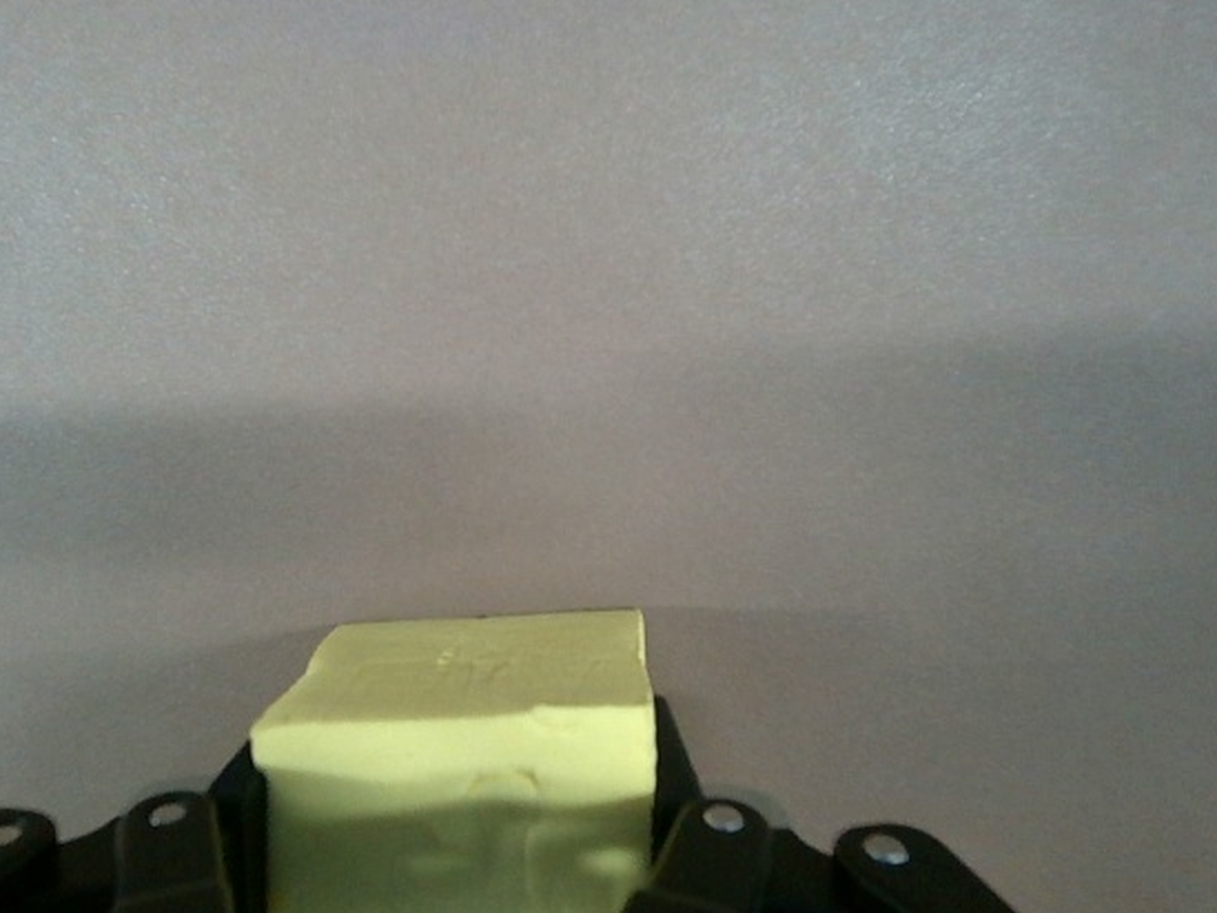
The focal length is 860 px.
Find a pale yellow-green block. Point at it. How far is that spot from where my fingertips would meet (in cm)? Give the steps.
Where the fingertips would meet: at (474, 761), depth ≈ 16.4 cm
Pale yellow-green block: at (459, 765), depth ≈ 11.9 cm
Forward = object depth - fingertip depth = 11.9 - 16.4 = -4.5 cm
Right of the fingertips ≈ 0.1 cm
Down from the fingertips ≈ -1.7 cm
Distance = √(forward² + right² + down²) = √((-4.5)² + 0.1² + (-1.7)²) = 4.8 cm
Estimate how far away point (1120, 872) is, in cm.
17.7
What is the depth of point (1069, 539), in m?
0.167
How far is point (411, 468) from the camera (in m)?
0.172
